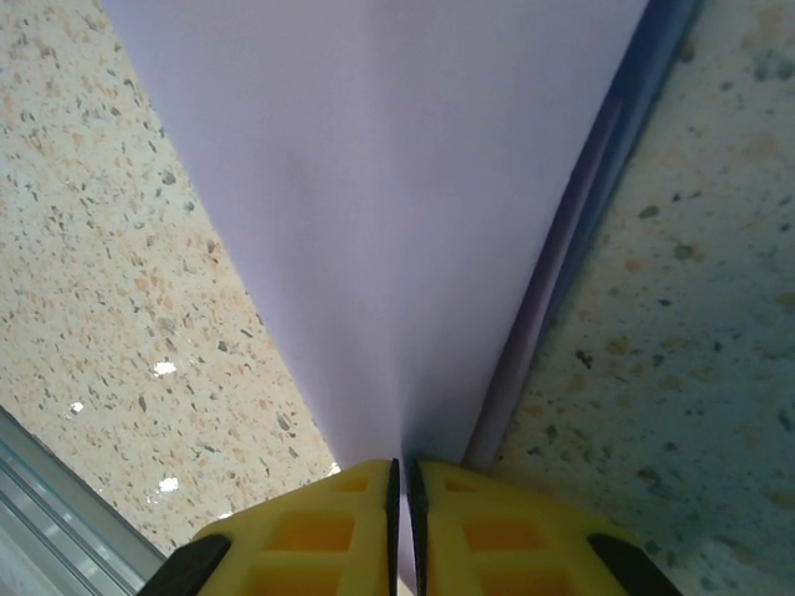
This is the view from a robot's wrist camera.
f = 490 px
- side-to-side offset of the paper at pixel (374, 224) from fingertips
[cm]
- 0.5 centimeters to the left
- Can you tell how far the paper is from the camera, in cm?
- 7.9 centimeters
